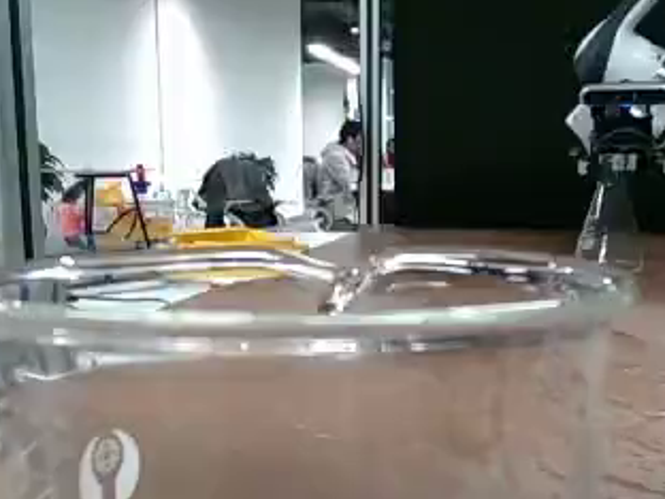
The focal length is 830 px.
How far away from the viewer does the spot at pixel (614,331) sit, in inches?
26.0in
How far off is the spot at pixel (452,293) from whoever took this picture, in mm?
192mm
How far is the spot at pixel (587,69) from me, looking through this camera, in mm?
1092mm
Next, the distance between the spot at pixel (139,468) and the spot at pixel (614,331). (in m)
0.604m
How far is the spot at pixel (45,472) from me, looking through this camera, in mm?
115mm
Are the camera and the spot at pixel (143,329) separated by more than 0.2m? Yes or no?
no
